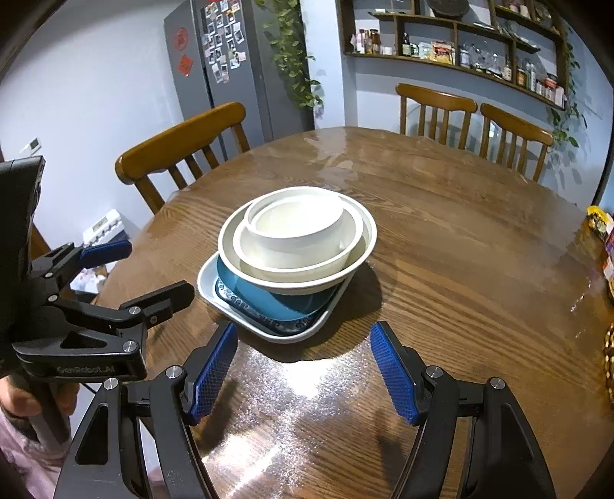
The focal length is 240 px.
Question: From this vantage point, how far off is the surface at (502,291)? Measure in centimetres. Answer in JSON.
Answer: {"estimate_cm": 20.6}

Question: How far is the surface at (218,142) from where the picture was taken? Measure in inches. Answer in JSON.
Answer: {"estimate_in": 53.9}

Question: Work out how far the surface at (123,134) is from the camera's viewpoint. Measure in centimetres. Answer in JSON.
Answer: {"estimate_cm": 111.3}

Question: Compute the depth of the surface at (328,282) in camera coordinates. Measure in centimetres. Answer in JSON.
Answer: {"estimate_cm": 16.1}

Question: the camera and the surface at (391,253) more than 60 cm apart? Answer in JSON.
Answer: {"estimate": false}

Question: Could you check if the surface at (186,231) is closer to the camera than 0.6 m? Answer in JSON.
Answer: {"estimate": true}

